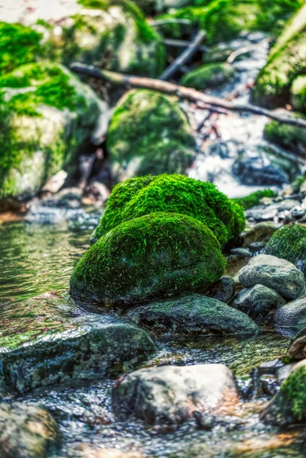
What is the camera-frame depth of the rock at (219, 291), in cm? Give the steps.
Opposite edges: (231, 277), (217, 299)
Real size across the view ≈ 27.6 cm
Size in pixels = √((231 - 217)² + (299 - 277)²) = 26 px
Focal length ≈ 460 px
Distance = focal length × real size / size in pixels = 460 × 27.6 / 26 = 488.3 cm
